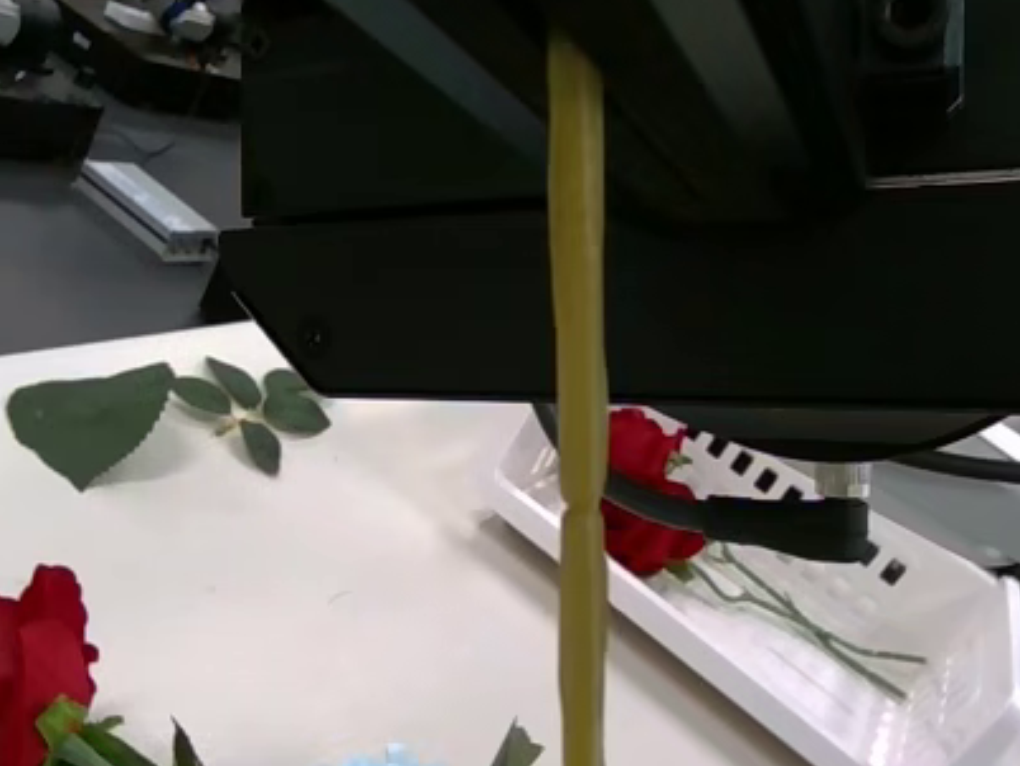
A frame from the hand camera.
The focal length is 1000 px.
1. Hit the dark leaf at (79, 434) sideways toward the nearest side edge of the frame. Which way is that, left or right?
left
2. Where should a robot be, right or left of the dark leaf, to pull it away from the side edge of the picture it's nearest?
right
